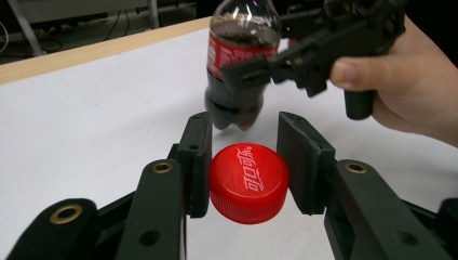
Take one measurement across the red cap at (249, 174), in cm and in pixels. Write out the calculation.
Physical size: about 3.4 cm
Endpoints: (249, 143), (249, 223)
Size in pixels = 223 - 143 = 80 px
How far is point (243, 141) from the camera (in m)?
0.29
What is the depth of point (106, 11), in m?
1.38
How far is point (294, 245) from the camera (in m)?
0.21
